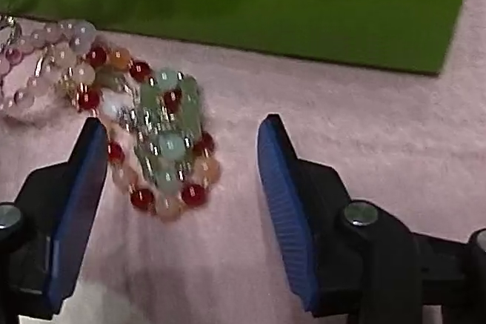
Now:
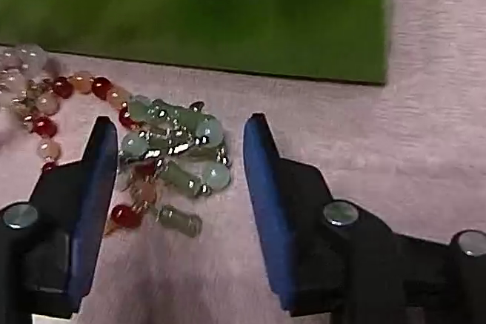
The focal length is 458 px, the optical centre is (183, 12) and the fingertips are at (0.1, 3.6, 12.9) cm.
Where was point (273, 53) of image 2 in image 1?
[332, 41]
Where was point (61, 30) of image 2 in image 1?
[109, 7]
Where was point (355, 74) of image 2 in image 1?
[412, 65]
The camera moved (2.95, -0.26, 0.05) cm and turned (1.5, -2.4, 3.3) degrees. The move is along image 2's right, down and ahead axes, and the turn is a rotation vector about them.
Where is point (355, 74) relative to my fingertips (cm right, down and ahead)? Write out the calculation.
In image 1: (412, 65)
Lens distortion: too large to triangulate
Depth by eye ≈ 12.7 cm
Right of the camera ≈ 5.1 cm
Down from the camera ≈ 1.8 cm
Offset = (right, down, depth) - fingertips = (5.1, 1.8, 12.7) - (0.1, 3.6, 12.9) = (5.0, -1.8, -0.2) cm
Between the fingers? no
